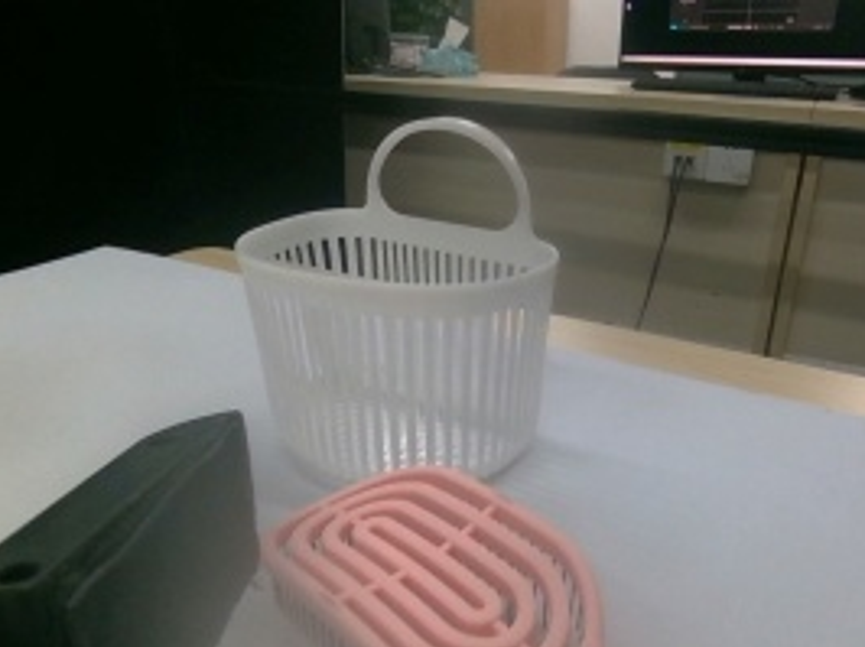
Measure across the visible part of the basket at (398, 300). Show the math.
True size ~ 12.4 cm
Edges: (259, 340), (555, 276)
Apparent size = sqrt((555 - 259)**2 + (340 - 276)**2) = 303 px
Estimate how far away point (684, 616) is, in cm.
23.7
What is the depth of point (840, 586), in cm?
24.9
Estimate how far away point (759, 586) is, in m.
0.249
